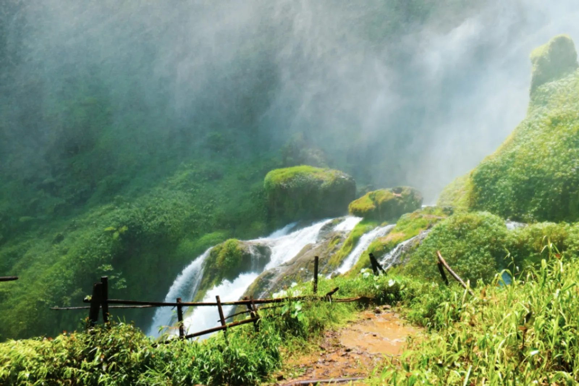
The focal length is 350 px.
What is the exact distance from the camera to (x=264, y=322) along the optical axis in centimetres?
480

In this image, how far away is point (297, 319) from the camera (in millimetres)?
5020

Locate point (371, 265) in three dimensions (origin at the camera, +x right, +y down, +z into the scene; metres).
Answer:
(2.45, 2.18, 10.38)

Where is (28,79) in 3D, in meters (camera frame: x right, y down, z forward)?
(-25.29, -10.97, 33.44)

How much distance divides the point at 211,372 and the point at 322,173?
60.9 ft

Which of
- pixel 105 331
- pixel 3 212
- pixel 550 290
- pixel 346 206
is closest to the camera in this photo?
pixel 550 290

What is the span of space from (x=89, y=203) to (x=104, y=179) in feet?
8.19

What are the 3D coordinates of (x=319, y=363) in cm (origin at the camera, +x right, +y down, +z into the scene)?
(37, 210, 423)

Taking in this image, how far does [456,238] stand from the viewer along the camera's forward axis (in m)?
8.58

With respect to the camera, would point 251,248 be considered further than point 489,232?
Yes

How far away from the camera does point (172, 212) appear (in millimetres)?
23219

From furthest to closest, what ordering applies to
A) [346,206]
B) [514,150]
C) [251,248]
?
[346,206] → [251,248] → [514,150]

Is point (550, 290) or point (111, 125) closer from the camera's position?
point (550, 290)

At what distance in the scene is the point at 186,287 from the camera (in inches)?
703

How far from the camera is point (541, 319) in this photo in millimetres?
2619

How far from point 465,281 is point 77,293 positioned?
19.1 meters

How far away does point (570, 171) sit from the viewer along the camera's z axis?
8570 millimetres

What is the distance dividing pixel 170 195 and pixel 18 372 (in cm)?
2294

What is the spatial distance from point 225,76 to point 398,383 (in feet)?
121

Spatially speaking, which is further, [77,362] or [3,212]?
[3,212]

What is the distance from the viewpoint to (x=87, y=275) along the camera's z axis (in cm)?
1911

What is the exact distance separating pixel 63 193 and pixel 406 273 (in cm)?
2771

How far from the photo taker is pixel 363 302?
657 cm
